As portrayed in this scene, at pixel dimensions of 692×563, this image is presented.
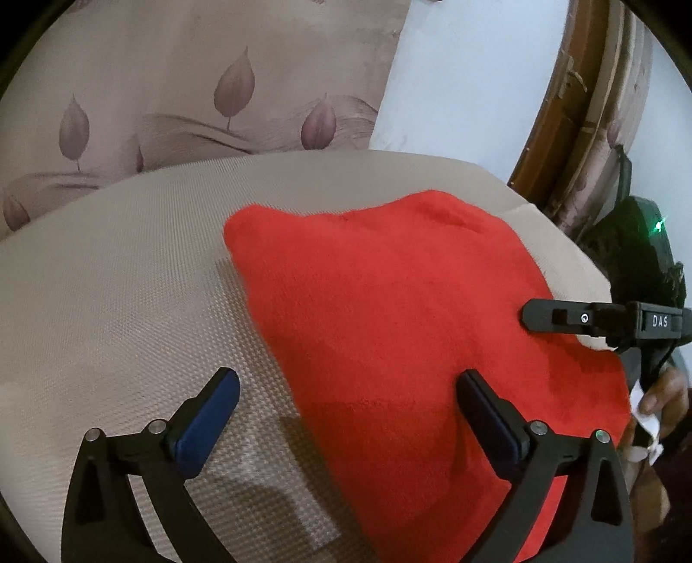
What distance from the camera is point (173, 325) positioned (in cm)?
15.0

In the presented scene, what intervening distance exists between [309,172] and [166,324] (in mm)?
253

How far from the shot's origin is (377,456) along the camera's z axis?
0.303ft

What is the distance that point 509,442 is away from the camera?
68mm

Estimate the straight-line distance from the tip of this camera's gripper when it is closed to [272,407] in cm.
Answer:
4.9

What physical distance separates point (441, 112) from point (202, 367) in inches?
22.05

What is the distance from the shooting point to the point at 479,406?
0.09m

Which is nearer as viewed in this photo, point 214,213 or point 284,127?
point 214,213

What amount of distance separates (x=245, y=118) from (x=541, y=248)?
0.47 metres

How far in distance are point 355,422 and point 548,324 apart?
12.5 cm

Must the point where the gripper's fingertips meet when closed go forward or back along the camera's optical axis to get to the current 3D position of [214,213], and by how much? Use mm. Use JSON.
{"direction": "forward", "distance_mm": 100}

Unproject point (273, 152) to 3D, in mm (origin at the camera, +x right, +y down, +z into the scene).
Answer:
(-112, -209, 354)

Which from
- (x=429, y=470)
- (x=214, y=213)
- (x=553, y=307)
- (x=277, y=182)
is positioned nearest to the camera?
(x=429, y=470)

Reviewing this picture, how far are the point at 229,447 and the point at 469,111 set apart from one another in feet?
2.15

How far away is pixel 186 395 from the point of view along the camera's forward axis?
0.12 m

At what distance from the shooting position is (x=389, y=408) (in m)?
0.10

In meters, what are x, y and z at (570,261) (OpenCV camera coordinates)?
(0.385, -0.052, 0.343)

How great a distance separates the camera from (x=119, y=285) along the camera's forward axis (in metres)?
0.16

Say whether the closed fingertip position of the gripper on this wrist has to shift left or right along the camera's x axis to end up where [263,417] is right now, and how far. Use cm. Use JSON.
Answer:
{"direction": "left", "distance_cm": 4.4}

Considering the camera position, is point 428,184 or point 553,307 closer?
point 553,307

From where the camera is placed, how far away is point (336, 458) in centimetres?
9.9

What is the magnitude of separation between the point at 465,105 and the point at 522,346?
0.53m

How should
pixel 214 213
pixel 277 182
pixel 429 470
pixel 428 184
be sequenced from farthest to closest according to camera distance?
pixel 428 184
pixel 277 182
pixel 214 213
pixel 429 470

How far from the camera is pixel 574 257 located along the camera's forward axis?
0.36m

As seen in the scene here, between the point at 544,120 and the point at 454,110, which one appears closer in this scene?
the point at 454,110

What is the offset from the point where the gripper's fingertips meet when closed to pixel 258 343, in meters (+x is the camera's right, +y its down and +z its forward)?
(-0.054, -0.004, 0.024)

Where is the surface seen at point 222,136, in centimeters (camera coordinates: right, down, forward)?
(-16.7, -20.6, 28.4)
